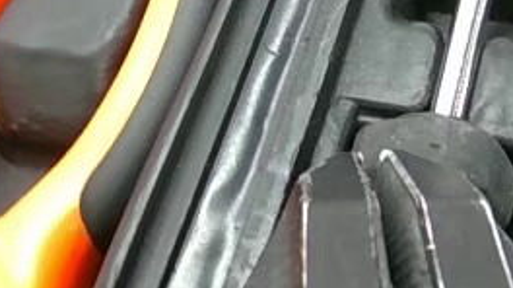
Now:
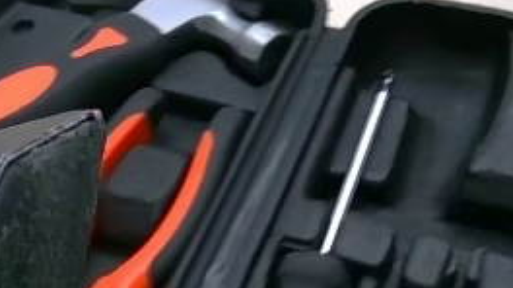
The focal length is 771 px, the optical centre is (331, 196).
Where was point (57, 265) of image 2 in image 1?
on the gripper
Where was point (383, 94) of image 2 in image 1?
out of view
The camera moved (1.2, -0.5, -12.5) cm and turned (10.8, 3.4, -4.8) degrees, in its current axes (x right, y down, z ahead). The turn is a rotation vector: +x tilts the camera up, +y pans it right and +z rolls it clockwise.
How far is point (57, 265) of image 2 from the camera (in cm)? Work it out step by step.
Match in image 1: it moves with the camera, so can't triangulate
Depth by eye ≈ 8.2 cm
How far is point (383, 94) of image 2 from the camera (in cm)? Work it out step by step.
Match in image 1: out of view, so can't triangulate
Depth by eye ≈ 28.3 cm
